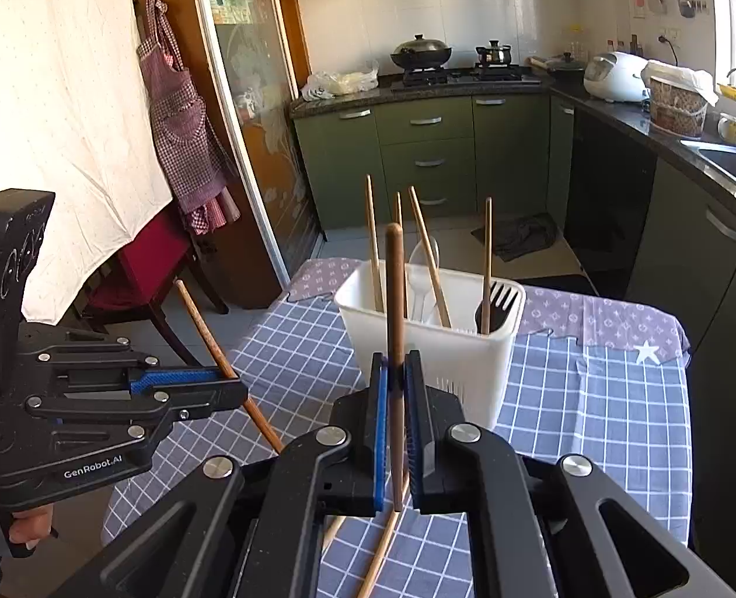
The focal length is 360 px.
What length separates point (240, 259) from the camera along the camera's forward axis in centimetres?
151.7

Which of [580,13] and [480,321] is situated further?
[580,13]

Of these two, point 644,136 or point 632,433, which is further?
point 644,136

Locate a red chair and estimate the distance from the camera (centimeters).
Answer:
[148,256], 119.2 centimeters

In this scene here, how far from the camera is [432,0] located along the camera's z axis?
1513 mm

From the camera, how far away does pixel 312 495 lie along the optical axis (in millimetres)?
64

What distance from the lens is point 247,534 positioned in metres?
0.065

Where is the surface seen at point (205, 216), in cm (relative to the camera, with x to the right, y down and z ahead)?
(-67.1, -32.8, 134.1)

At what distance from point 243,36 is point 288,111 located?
520mm

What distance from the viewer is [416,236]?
1.979m

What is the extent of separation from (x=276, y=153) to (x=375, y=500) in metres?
1.628

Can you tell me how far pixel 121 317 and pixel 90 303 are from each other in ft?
0.702

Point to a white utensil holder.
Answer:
(434, 326)

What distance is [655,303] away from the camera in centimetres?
83.0

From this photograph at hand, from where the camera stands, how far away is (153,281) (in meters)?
1.235

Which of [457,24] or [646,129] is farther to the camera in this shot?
[457,24]

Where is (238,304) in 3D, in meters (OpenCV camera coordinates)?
(-0.669, 0.034, 1.775)

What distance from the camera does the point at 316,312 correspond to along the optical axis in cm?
53.0

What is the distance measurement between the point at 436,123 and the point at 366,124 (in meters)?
0.337
